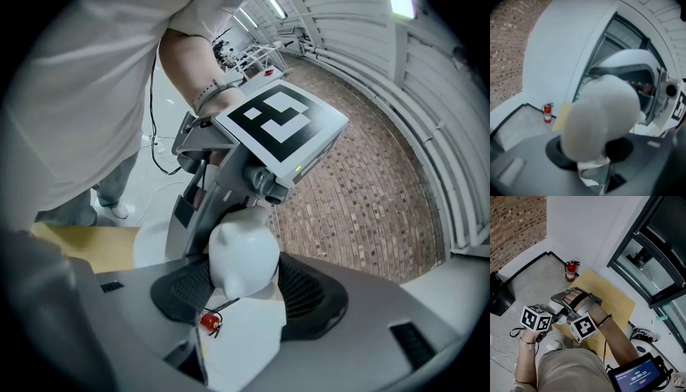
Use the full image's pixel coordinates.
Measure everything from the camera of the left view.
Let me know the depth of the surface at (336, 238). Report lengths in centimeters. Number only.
92.8
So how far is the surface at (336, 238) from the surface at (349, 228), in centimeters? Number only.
16.5
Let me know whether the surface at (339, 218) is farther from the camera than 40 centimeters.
Yes.
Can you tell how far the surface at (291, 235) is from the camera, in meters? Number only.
1.207
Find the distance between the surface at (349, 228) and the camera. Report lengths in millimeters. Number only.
876
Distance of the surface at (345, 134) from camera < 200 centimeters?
Yes.
